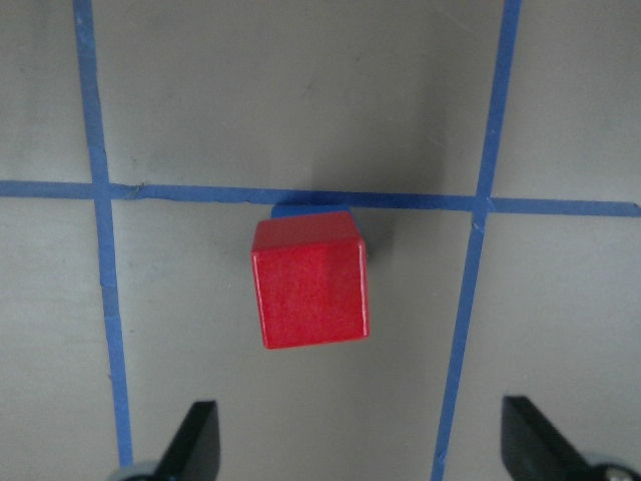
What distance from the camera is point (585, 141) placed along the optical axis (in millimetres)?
290

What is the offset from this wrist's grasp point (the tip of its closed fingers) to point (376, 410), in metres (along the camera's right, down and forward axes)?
(0.027, 0.067, 0.182)

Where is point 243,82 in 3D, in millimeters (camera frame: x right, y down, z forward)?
(-45, -90, 266)

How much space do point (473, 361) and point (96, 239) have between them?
10.51 inches

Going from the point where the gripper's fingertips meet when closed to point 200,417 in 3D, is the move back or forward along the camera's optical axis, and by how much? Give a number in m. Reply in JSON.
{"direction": "back", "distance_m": 0.027}

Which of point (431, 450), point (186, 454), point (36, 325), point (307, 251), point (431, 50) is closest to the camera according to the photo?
point (186, 454)

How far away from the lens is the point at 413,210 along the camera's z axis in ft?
0.972

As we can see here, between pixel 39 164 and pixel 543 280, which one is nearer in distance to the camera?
pixel 39 164

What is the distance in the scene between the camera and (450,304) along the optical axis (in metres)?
0.319

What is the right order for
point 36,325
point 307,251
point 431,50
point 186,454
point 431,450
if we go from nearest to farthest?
point 186,454, point 307,251, point 431,50, point 36,325, point 431,450

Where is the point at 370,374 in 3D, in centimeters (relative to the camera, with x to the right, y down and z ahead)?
(3.4, 9.5, 33.2)

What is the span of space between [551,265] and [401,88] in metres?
0.157

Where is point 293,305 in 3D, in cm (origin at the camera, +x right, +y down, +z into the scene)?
(-1.3, 2.9, 20.8)

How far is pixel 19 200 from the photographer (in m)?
0.278

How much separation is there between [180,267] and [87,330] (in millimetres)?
78

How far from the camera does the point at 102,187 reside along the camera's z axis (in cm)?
27.9

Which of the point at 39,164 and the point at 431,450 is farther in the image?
the point at 431,450

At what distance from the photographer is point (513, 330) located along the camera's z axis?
0.329m

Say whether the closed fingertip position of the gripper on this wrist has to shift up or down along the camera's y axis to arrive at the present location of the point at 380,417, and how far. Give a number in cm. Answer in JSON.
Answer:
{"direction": "down", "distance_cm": 7.3}

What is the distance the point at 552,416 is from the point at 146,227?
12.79 inches

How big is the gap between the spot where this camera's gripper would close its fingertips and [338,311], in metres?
0.057

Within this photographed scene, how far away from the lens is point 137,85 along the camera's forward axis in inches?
10.33

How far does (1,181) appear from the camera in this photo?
0.897 feet

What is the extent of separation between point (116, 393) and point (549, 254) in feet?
1.020

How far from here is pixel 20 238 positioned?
28.5 centimetres

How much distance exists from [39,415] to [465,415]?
0.306 meters

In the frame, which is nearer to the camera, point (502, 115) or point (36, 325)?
point (502, 115)
